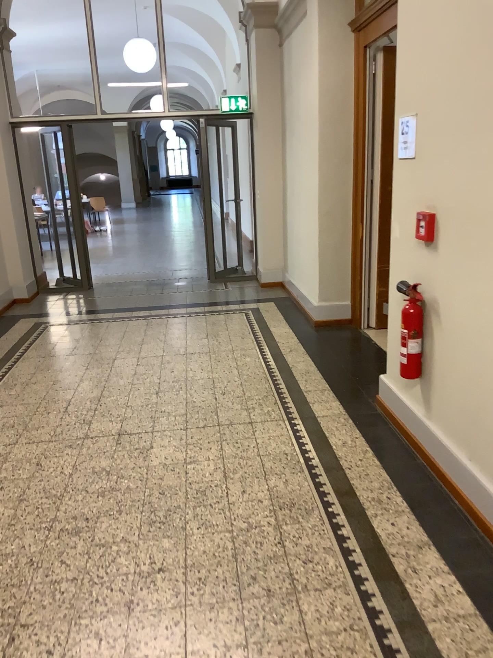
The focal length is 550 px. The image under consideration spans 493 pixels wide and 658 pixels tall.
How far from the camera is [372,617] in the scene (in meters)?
1.88

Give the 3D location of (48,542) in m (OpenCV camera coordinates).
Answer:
(-0.85, 0.95, 2.35)

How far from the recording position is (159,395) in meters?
3.83

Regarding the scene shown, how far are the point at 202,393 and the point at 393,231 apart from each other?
5.57 feet

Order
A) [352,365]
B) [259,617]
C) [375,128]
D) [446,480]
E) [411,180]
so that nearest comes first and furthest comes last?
[259,617] < [446,480] < [411,180] < [352,365] < [375,128]

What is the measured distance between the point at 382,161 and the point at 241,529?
3.33 meters

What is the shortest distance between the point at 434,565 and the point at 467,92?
1883 mm

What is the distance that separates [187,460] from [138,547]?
2.34 feet

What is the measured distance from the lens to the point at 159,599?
2006 millimetres

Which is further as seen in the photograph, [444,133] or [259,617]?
[444,133]

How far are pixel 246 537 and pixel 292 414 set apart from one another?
1218mm

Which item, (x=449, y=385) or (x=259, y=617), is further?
(x=449, y=385)

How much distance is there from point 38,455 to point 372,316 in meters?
2.93

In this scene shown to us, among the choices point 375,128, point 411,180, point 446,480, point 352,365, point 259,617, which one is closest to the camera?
point 259,617

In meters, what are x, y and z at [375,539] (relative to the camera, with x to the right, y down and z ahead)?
(0.54, 0.90, 2.26)

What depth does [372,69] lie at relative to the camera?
4598 mm

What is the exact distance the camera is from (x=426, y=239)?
8.84 feet

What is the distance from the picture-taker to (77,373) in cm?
430

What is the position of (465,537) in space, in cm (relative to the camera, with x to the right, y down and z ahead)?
(91, 89, 225)

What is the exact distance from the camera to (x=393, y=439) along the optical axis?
3068mm

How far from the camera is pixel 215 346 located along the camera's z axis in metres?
4.78

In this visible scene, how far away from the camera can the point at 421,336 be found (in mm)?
2814
